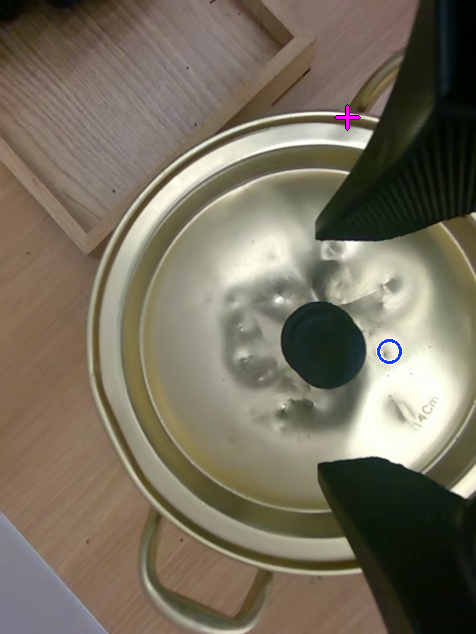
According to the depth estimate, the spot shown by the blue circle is 13.9 cm from the camera.
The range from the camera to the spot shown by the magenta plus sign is 14.1 cm.
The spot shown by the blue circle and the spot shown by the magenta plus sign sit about 8.7 cm from each other.
